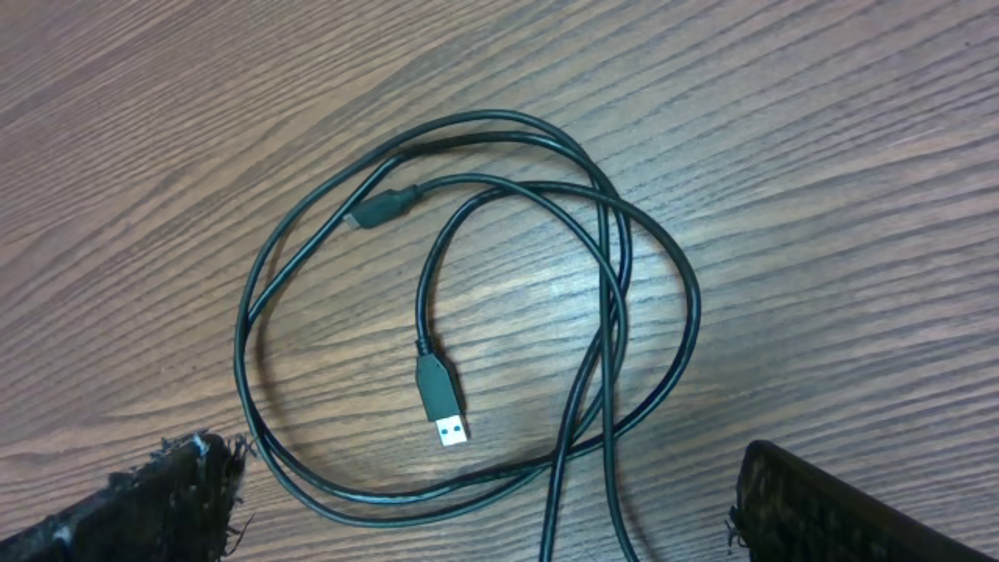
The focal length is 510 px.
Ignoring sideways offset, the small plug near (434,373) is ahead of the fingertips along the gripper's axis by 0.109 metres.
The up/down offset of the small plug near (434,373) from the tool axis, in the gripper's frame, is 0.056 metres down.
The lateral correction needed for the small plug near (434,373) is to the left.
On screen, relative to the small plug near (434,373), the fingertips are lower.
